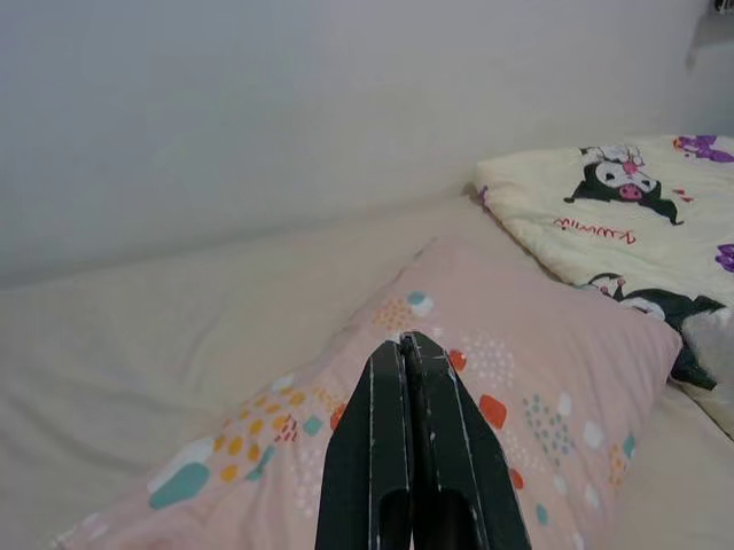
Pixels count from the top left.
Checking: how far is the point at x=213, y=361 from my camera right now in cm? about 68.3 centimetres
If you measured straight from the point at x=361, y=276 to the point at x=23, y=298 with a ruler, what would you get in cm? about 58.0 centimetres
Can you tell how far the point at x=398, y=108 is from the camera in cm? about 90.4 centimetres
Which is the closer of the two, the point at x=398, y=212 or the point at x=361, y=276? the point at x=361, y=276
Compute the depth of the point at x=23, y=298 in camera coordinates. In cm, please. about 80.5 centimetres
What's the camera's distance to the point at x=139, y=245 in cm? about 88.0 centimetres
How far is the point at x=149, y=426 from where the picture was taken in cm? about 59.3 centimetres
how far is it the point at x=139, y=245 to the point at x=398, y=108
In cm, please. about 55.4 centimetres
